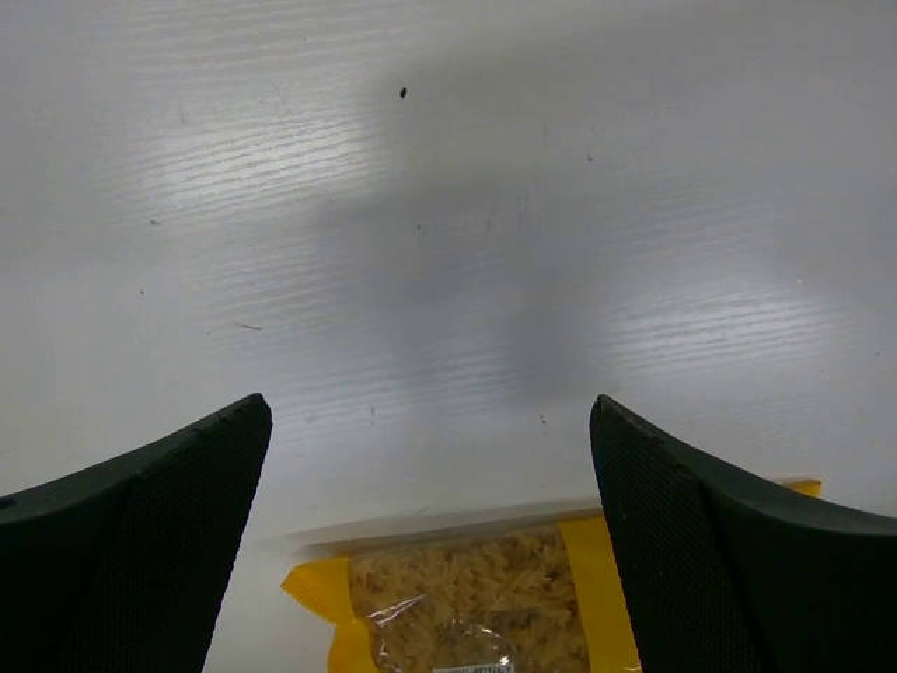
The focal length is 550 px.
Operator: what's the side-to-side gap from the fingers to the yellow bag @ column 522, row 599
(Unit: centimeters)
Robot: Estimate: 4.2 centimetres right.
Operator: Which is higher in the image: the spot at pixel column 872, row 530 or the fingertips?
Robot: In the image, the fingertips appear higher than the spot at pixel column 872, row 530.
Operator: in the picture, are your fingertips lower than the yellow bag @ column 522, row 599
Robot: No.
